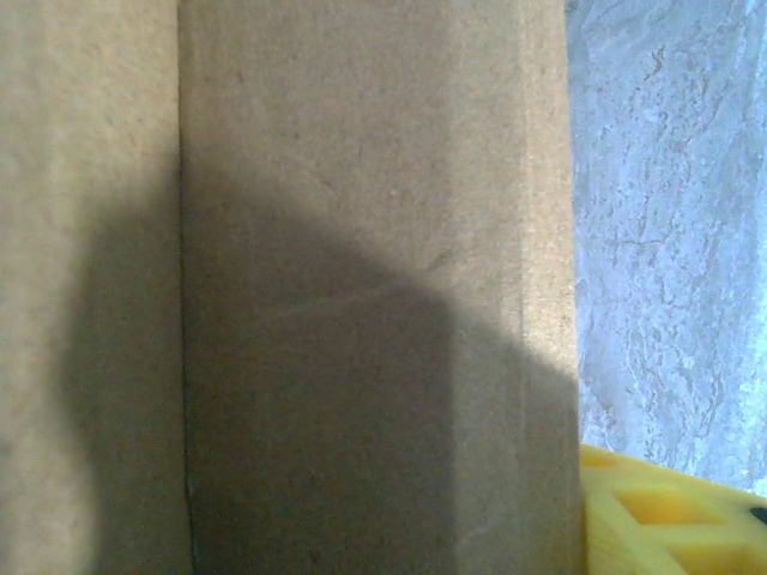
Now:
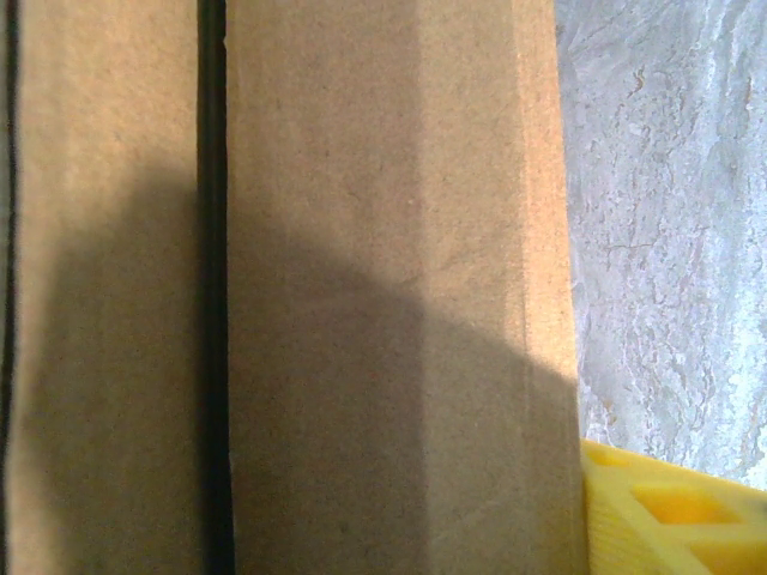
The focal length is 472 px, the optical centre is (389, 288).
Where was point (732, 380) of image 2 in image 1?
[743, 387]
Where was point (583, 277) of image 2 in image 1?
[586, 273]
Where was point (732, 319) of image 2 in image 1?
[748, 322]
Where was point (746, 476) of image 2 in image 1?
[752, 487]
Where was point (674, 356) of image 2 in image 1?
[681, 359]
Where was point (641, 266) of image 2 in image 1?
[650, 263]
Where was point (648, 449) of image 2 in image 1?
[648, 455]
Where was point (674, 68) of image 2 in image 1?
[698, 47]
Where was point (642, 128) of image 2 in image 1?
[659, 114]
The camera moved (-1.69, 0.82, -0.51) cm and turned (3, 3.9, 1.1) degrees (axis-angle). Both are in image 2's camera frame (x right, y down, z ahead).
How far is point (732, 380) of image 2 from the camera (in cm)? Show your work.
Match in image 1: (743, 387)
Lens distortion: small
Corrected for the turn = (743, 387) rotated by (-3, -3.9, -1.1) degrees = (701, 401)
Disparity in x = 701 - 732 = -31 px
Pixels from centre = 701 - 389 = 312 px
Depth = (focal length × move right - pixels from centre × move ahead) / disparity = (472 × (-1.69) - 312 × (-0.51)) / (-31) = (-797.68 - (-159.12)) / (-31) = -638.56 / (-31) = 20.6 cm
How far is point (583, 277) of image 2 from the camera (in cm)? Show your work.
Match in image 1: (586, 273)
Lens distortion: small
Corrected for the turn = (586, 273) rotated by (-3, -3.9, -1.1) degrees = (549, 294)
Disparity in x = 549 - 583 = -34 px
Pixels from centre = 549 - 389 = 160 px
Depth = (focal length × move right - pixels from centre × move ahead) / disparity = (472 × (-1.69) - 160 × (-0.51)) / (-34) = (-797.68 - (-81.6)) / (-34) = -716.08 / (-34) = 21.1 cm
